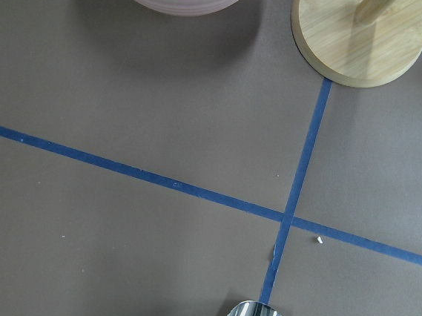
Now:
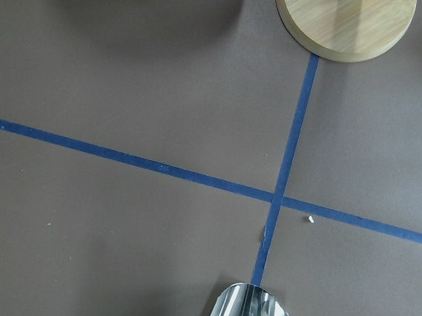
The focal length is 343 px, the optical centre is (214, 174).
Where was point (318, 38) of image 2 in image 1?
[332, 63]
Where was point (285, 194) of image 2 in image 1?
[295, 214]
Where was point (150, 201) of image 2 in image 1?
[163, 217]
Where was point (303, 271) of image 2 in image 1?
[311, 291]
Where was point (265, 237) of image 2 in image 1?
[274, 256]
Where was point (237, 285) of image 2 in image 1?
[246, 303]
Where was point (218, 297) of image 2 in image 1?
[228, 314]
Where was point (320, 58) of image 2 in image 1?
[332, 83]
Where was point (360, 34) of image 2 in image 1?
[373, 61]
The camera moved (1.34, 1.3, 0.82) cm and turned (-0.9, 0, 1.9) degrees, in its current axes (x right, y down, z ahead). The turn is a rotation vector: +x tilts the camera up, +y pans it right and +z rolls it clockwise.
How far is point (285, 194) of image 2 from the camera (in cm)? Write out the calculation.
In image 1: (295, 214)
Lens distortion: small
With the camera's turn undone = (295, 214) rotated by (0.9, 0, -1.9) degrees = (296, 206)
Shift in y = 206 − 194 = 12 px
Pixels from centre = 206 − 174 = 32 px
Depth = (focal length × move down − pixels from centre × move ahead) / shift = (343 × 1.3 − 32 × 0.82) / 12 = (445.9 − 26.24) / 12 = 419.66 / 12 = 35.0 cm
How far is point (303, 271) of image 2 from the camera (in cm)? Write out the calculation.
In image 1: (311, 291)
Lens distortion: small
With the camera's turn undone = (311, 291) rotated by (0.9, 0, -1.9) degrees = (314, 282)
Shift in x = 314 − 303 = 11 px
Pixels from centre = 314 − 214 = 100 px
Depth = (focal length × move right − pixels from centre × move ahead) / shift = (343 × 1.34 − 100 × 0.82) / 11 = (459.62 − 82) / 11 = 377.62 / 11 = 34.3 cm
